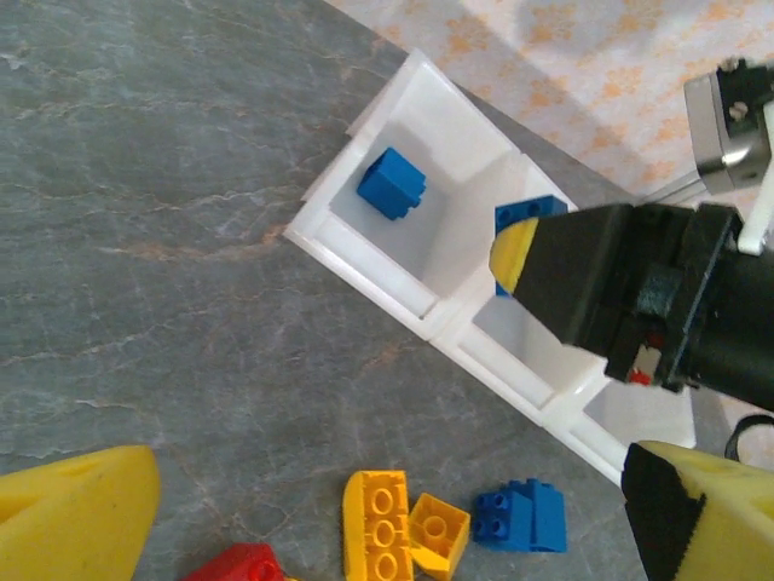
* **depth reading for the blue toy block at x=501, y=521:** 30.0cm
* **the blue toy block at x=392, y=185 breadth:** 4.5cm
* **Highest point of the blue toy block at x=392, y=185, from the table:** 3.5cm
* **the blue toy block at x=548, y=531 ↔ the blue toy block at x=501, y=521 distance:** 4.1cm
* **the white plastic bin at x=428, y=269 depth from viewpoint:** 37.5cm
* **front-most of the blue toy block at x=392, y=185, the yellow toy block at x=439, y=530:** The yellow toy block
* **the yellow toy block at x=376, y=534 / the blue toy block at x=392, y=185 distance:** 23.2cm
